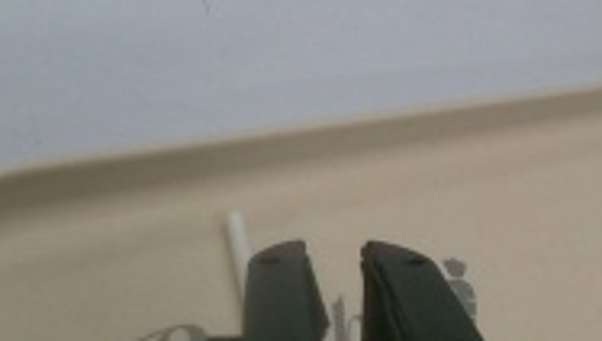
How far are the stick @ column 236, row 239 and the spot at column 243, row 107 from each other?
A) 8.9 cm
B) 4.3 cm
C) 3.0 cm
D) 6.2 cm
B
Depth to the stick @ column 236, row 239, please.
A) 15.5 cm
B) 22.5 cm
A
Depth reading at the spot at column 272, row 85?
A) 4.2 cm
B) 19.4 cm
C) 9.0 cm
B
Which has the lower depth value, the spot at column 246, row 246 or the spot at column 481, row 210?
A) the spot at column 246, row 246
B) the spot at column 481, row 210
A
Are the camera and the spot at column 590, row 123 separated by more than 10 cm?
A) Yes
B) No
A
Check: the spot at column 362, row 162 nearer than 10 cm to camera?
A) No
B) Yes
A
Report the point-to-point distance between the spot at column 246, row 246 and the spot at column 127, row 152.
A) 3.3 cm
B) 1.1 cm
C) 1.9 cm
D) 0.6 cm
A
